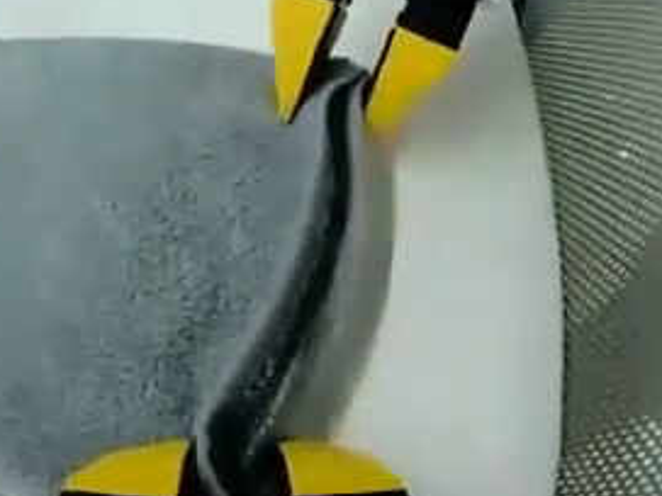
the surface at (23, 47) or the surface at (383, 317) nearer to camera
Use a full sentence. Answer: Looking at the surface at (23, 47) and the surface at (383, 317), what sits nearer the lens is the surface at (383, 317).
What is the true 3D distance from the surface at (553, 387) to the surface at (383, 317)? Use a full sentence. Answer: A straight line from the surface at (553, 387) to the surface at (383, 317) would be 5.6 cm long.
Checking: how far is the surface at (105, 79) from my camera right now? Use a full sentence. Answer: From the viewpoint of this photo, the surface at (105, 79) is 17.3 cm away.
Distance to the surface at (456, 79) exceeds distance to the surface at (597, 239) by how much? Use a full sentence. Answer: The front-to-back separation from the surface at (597, 239) back to the surface at (456, 79) is 4.7 cm.
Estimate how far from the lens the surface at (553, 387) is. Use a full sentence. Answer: Relative to the camera, the surface at (553, 387) sits at a depth of 13.6 cm.
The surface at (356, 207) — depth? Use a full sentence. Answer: The camera's distance to the surface at (356, 207) comes out to 16.1 cm.
